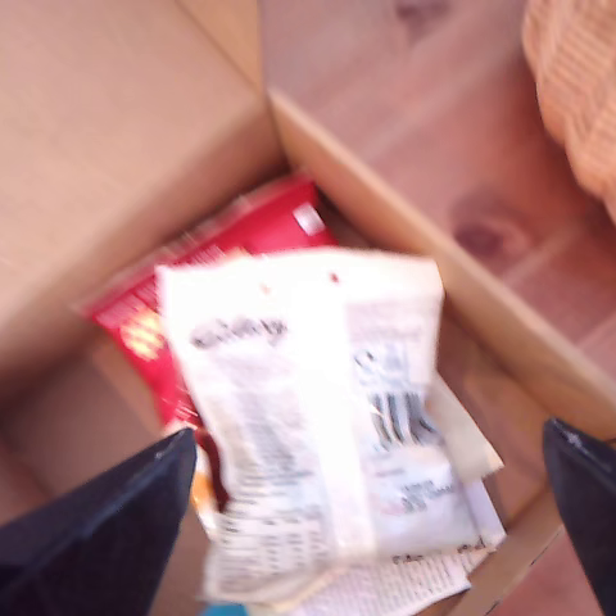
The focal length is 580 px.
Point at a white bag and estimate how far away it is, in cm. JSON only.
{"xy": [303, 349], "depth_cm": 24.1}
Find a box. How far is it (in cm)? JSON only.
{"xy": [40, 404], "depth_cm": 28.2}
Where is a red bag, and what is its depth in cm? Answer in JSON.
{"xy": [275, 218], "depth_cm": 27.2}
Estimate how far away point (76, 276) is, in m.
0.242
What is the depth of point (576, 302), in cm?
27.7
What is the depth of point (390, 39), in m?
0.334
